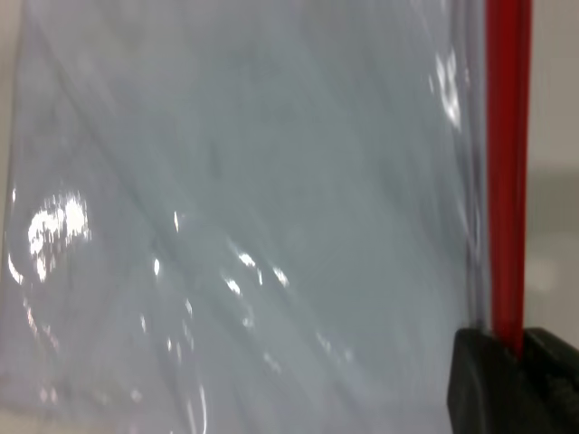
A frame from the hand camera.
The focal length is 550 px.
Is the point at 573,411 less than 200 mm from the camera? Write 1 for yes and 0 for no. 1
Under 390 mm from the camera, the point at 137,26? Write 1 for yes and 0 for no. 1
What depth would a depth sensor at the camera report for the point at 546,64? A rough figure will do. 189 mm
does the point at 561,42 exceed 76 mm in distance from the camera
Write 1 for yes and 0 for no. 1
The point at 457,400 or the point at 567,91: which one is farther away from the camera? The point at 567,91
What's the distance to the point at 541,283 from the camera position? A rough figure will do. 191 mm
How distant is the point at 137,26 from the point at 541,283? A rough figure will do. 183 mm
